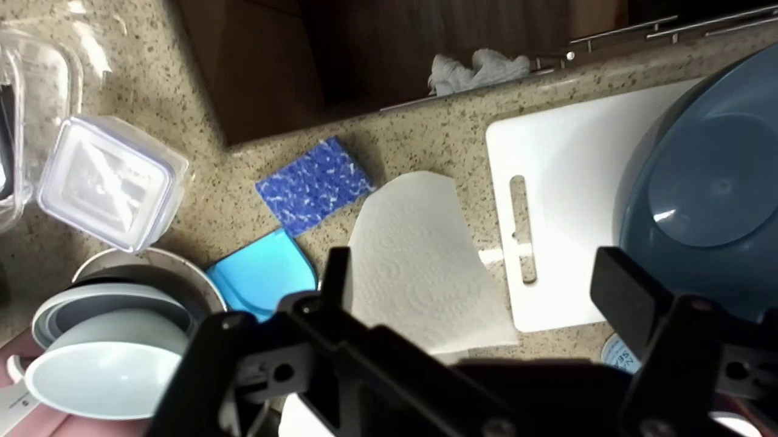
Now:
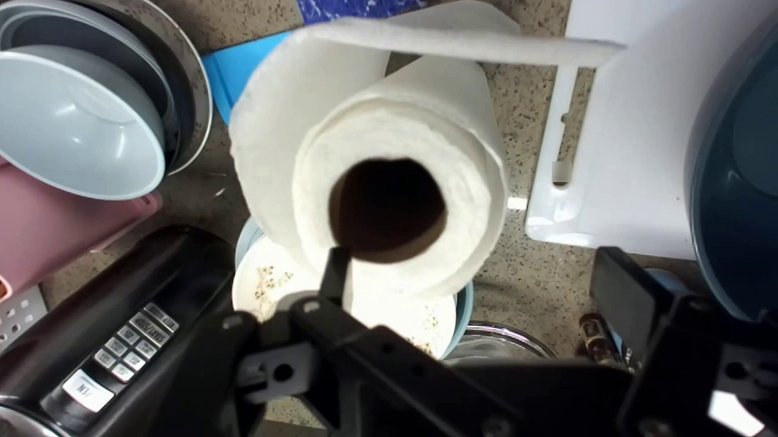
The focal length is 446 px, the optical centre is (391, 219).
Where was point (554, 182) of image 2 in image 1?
[524, 281]
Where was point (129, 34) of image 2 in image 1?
[149, 287]
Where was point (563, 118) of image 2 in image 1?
[513, 234]
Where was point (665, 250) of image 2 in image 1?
hidden
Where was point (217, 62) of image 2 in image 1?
[220, 270]
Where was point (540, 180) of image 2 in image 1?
[512, 285]
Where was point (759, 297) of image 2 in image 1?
hidden
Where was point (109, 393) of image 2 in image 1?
out of view
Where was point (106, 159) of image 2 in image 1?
[150, 383]
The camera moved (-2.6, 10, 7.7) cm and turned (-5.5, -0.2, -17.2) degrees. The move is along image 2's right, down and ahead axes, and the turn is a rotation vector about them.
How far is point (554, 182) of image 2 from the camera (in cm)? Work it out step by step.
In image 1: (524, 281)
Lens distortion: small
Without the rotation = (524, 281) rotated by (5.5, 0.2, 17.2) degrees = (506, 275)
Shift in y = 275 - 182 = 93 px
Pixels from centre = 275 - 219 = 56 px
Depth = (focal length * move down - pixels from centre * move ahead) / shift = (446 * 10 - 56 * 7.7) / 93 = (4460 - 431.2) / 93 = 4028.8 / 93 = 43.3 cm
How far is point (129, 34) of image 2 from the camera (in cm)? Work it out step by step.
In image 1: (149, 287)
Lens distortion: small
Without the rotation = (149, 287) rotated by (5.5, 0.2, 17.2) degrees = (149, 170)
Shift in y = 170 - 34 = 136 px
Pixels from centre = 170 - 219 = -49 px
Depth = (focal length * move down - pixels from centre * move ahead) / shift = (446 * 10 - (-49) * 7.7) / 136 = (4460 - (-377.3)) / 136 = 4837.3 / 136 = 35.6 cm
